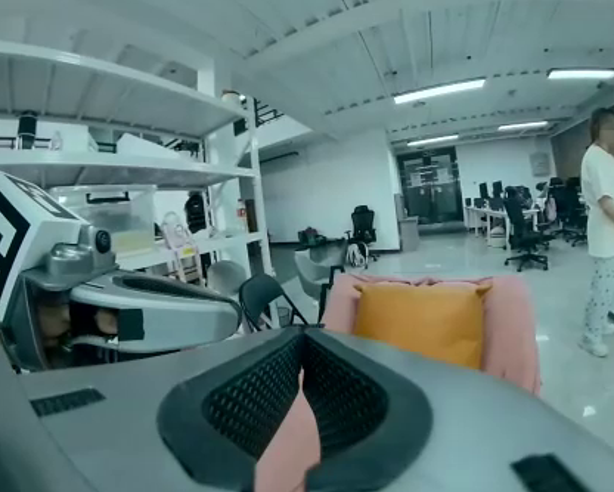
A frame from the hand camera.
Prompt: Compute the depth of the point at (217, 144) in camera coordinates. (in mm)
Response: I'd estimate 1631 mm.

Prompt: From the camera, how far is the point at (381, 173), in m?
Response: About 4.443 m.

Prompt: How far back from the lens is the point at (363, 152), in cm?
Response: Somewhere near 446.9 cm.

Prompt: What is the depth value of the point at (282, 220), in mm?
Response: It's 5459 mm away.

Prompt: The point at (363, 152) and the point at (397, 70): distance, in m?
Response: Best guess: 2.208 m.

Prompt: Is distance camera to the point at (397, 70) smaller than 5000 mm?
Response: yes

